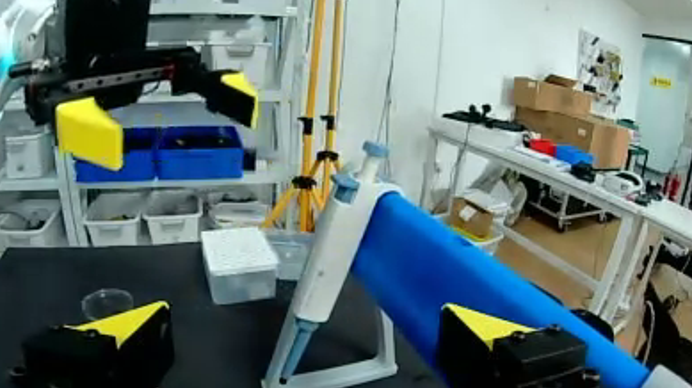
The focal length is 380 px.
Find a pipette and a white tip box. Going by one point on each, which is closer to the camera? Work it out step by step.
Pipette: at (328, 251), depth ~ 26.2 cm
White tip box: at (239, 266), depth ~ 53.3 cm
Depths: 26.2 < 53.3
Answer: pipette
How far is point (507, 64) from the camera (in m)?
2.875
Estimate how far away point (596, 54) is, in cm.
317.3
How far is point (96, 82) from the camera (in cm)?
22.0
